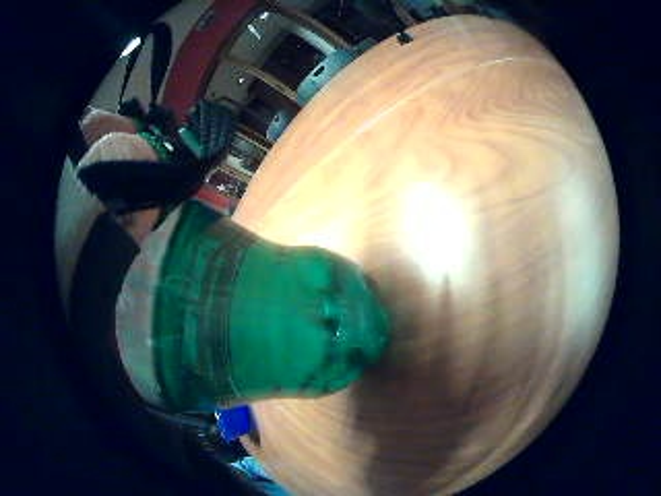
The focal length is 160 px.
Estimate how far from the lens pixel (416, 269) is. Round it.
Roughly 0.07 m from the viewpoint.
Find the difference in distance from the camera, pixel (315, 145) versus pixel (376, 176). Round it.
About 0.14 m further away.
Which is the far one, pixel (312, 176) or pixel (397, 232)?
I think pixel (312, 176).
